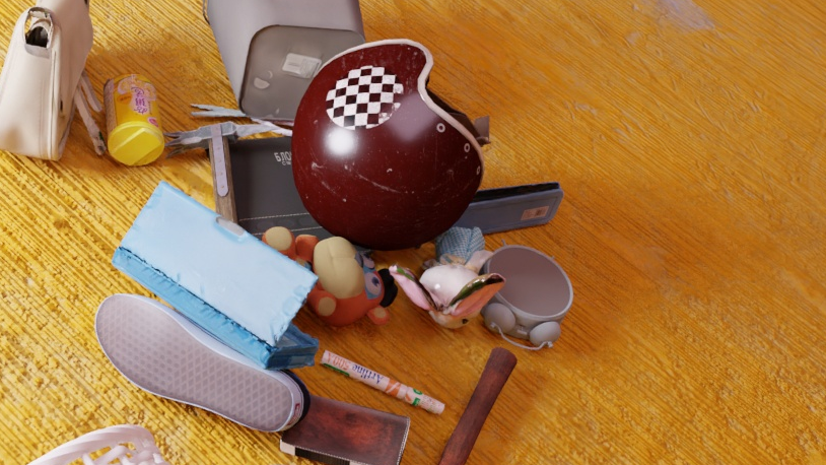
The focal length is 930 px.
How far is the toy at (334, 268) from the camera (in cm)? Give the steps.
Edges: (266, 229), (388, 319)
Physical size across the view: about 17.1 cm
Size in pixels = sqrt((388 - 266)^2 + (319 - 229)^2) = 152 px
Distance = focal length * physical size / size in pixels = 930 * 17.1 / 152 = 104.6 cm
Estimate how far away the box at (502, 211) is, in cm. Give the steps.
Edges: (462, 214), (560, 203)
Physical size across the view: about 13.2 cm
Size in pixels = sqrt((560 - 462)^2 + (214 - 203)^2) = 99 px
Distance = focal length * physical size / size in pixels = 930 * 13.2 / 99 = 124.0 cm
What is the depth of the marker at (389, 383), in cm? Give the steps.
Edges: (321, 356), (444, 410)
Physical size across the view: about 14.8 cm
Size in pixels = sqrt((444 - 321)^2 + (410 - 356)^2) = 134 px
Distance = focal length * physical size / size in pixels = 930 * 14.8 / 134 = 102.7 cm
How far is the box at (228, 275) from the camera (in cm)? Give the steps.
Edges: (127, 230), (318, 348)
Physical size across the view: about 23.1 cm
Size in pixels = sqrt((318 - 127)^2 + (348 - 230)^2) = 225 px
Distance = focal length * physical size / size in pixels = 930 * 23.1 / 225 = 95.5 cm
